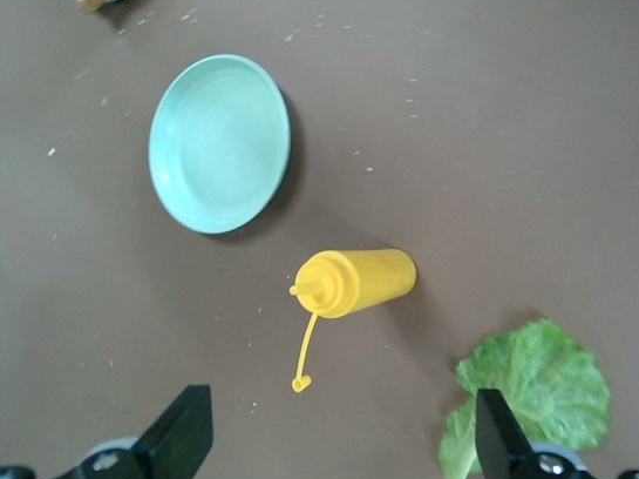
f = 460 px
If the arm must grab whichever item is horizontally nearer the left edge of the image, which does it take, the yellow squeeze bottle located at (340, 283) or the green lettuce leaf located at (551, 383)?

the yellow squeeze bottle

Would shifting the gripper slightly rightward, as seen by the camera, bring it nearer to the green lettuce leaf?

yes

